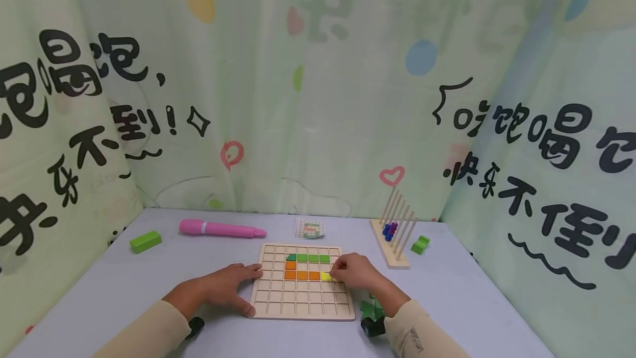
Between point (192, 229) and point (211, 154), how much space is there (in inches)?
9.22

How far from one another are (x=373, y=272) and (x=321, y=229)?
281 millimetres

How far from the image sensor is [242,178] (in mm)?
743

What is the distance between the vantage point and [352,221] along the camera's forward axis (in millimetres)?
837

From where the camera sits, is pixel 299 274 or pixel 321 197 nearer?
pixel 299 274

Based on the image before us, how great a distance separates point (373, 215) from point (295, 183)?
0.297 meters

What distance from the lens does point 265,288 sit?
56.8 cm

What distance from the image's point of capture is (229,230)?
70.1 cm

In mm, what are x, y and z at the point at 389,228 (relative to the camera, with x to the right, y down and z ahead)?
(211, 163, 736)

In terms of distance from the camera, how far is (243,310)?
0.495 meters

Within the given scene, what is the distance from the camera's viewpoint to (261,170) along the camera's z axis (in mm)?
732

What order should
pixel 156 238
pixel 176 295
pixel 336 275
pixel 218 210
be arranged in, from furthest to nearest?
pixel 218 210 → pixel 156 238 → pixel 336 275 → pixel 176 295

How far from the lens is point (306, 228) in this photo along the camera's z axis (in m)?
0.771

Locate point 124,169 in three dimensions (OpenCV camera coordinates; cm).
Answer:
(-50.0, -2.6, 63.2)

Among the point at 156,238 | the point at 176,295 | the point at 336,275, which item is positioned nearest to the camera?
the point at 176,295

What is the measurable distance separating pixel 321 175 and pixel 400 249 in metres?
0.324

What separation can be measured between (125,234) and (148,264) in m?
0.148

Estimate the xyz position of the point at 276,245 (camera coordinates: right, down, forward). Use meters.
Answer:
(-0.117, 0.205, 0.691)

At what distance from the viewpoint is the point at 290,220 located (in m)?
0.803

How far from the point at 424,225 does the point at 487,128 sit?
39.2 centimetres

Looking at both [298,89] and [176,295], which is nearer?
[176,295]

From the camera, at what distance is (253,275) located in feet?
1.879

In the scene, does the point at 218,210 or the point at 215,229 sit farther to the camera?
the point at 218,210
